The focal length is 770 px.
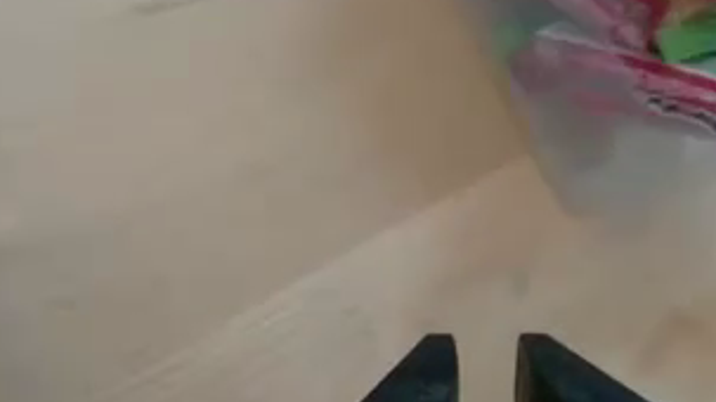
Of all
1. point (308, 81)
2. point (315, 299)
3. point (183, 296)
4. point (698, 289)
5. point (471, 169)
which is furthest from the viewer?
point (698, 289)

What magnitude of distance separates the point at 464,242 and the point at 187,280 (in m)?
0.108

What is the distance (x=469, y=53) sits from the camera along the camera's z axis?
0.319m

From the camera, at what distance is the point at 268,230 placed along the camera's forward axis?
0.241 m

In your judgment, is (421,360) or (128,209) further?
(128,209)

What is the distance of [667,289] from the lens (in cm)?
34.1

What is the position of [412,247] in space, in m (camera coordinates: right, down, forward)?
(0.020, 0.016, 0.269)

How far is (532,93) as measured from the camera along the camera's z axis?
1.078ft

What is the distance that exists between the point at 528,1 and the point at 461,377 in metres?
0.155

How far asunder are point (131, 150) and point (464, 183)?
0.126 metres

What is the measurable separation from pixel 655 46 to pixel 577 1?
3.6cm

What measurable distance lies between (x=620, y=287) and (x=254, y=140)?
0.174 m

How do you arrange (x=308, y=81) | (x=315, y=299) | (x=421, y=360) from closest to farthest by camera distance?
1. (x=421, y=360)
2. (x=315, y=299)
3. (x=308, y=81)

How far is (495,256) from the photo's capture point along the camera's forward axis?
28.9cm

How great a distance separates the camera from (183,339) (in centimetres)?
21.5

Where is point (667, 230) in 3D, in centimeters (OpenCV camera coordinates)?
(14.9, 1.4, 35.6)

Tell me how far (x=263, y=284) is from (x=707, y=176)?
26.8 centimetres

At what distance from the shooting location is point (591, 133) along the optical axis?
342 millimetres

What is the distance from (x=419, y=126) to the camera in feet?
0.952

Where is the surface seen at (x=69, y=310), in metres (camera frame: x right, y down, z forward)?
(-0.074, 0.029, 0.202)

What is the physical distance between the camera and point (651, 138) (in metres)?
0.371

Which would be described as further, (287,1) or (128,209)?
(287,1)

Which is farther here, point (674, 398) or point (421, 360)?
point (674, 398)
